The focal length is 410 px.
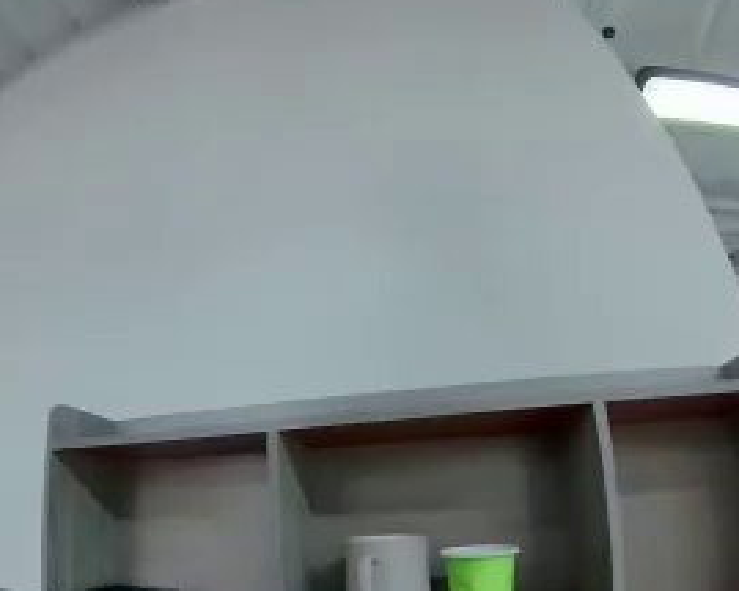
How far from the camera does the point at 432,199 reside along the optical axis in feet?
2.176

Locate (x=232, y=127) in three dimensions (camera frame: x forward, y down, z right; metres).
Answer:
(0.829, -0.346, -0.260)

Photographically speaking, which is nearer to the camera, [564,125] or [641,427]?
[641,427]

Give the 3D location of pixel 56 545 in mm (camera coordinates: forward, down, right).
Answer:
(351, 280, -383)

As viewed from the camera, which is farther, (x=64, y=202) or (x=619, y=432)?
(x=64, y=202)

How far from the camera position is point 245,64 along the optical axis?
942 mm

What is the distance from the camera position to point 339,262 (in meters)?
0.628

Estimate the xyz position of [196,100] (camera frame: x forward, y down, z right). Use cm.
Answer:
(90.8, -45.8, -36.6)

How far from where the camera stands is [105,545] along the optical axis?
0.428 meters

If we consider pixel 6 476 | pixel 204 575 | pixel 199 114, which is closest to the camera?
pixel 204 575

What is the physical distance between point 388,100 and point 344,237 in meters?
0.319

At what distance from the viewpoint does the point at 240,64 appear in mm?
948

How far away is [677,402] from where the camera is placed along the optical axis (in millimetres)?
377

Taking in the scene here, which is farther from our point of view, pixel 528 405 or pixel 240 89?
pixel 240 89

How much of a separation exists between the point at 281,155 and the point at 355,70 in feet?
0.855

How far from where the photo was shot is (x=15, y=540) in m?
0.465

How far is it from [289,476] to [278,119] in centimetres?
68.3

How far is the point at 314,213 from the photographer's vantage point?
681mm

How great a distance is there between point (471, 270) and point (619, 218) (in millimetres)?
250

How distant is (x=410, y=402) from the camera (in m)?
0.495

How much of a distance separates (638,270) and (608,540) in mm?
399

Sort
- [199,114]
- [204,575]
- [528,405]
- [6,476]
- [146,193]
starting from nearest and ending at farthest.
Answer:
[528,405], [204,575], [6,476], [146,193], [199,114]

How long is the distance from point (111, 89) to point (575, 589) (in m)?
1.456
